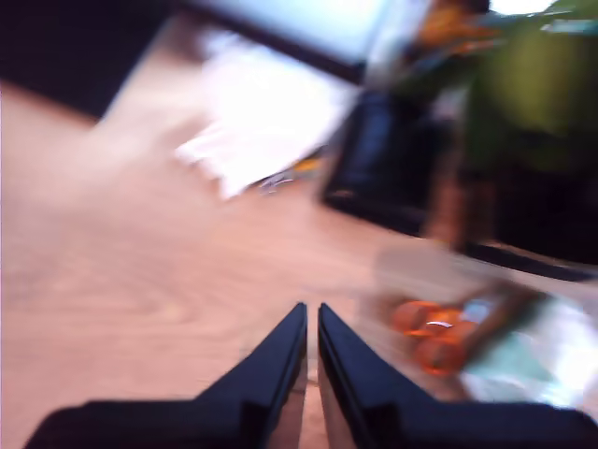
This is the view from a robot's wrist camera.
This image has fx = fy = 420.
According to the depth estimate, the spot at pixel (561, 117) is 21 centimetres from the camera.
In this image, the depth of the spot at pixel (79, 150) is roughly 33 centimetres.
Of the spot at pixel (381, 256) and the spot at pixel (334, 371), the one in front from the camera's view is the spot at pixel (334, 371).
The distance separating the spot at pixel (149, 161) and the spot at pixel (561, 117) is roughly 28 centimetres.
